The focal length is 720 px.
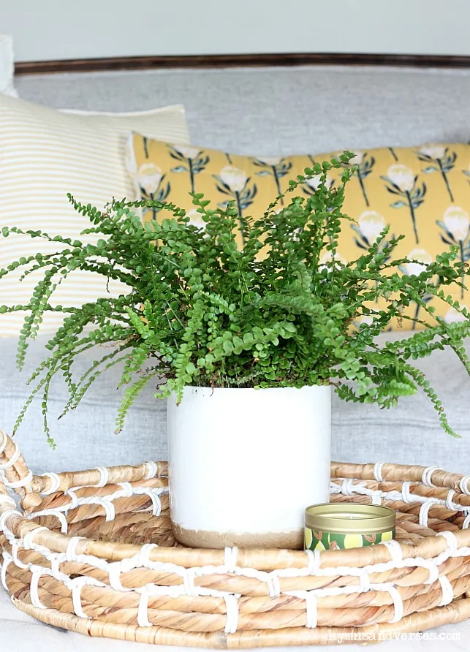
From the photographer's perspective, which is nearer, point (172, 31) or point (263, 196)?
point (263, 196)

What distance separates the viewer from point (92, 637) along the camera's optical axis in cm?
61

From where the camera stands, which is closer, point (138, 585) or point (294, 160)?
point (138, 585)

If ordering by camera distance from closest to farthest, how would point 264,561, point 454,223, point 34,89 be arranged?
1. point 264,561
2. point 454,223
3. point 34,89

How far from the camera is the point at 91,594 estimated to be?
0.61 meters

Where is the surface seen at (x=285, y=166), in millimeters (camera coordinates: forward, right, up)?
(1698, 118, 374)

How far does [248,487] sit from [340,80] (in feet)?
5.19

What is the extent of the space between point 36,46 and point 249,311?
5.94ft

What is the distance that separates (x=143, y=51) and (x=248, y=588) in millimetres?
1915

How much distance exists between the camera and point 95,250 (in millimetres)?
651

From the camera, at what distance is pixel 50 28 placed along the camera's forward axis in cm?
218

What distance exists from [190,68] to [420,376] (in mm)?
1617

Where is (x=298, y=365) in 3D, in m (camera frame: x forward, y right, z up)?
(0.70, 0.06, -0.04)

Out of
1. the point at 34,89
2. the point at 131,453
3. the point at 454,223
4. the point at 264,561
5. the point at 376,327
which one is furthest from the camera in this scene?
the point at 34,89

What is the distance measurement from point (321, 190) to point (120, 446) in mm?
557

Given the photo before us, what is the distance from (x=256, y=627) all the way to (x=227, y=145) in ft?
5.09

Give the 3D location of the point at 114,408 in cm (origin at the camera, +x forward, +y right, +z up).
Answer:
(106, -18, -12)

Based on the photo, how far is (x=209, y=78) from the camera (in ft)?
6.63

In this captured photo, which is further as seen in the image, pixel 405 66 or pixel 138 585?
pixel 405 66

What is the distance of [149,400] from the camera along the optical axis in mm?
1070

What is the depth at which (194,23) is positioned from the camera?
7.20 ft

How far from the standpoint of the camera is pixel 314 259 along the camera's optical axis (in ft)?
2.33

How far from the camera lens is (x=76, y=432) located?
106cm
